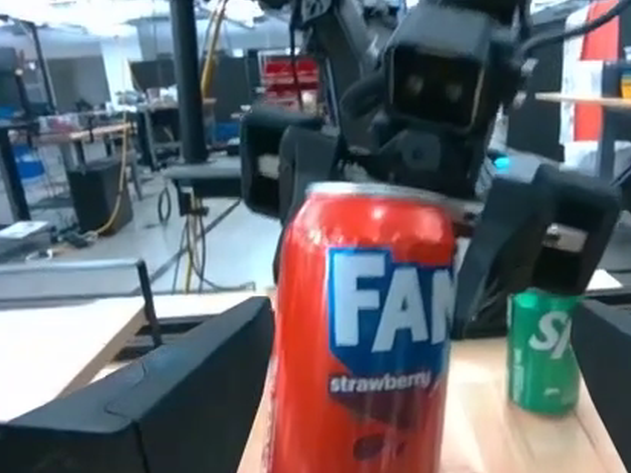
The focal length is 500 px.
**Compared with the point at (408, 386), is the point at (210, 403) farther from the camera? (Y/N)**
N

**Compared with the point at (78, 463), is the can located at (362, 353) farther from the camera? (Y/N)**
Y

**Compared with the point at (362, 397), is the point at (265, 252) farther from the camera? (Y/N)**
Y

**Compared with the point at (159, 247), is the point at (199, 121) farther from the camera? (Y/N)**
N

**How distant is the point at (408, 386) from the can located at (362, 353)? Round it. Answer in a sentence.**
A string stretched from the can located at (362, 353) to the point at (408, 386) would measure 2 cm.

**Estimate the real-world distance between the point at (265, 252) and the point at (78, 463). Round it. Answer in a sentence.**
As the crow flies, the point at (265, 252) to the point at (78, 463) is 336 cm.

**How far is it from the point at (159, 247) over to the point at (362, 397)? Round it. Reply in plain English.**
Straight-line distance, the point at (159, 247) to the point at (362, 397): 370 cm.

